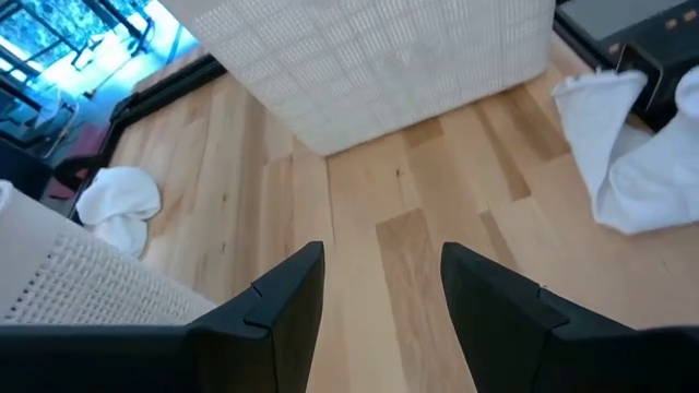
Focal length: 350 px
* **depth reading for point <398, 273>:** 29.5 centimeters
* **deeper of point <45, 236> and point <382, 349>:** point <382, 349>
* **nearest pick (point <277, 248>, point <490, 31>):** point <490, 31>
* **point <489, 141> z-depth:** 32.4 centimeters
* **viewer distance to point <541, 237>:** 25.9 centimeters
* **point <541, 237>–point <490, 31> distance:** 17.5 centimeters
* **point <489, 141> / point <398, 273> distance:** 14.8 centimeters
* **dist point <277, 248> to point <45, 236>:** 24.2 centimeters
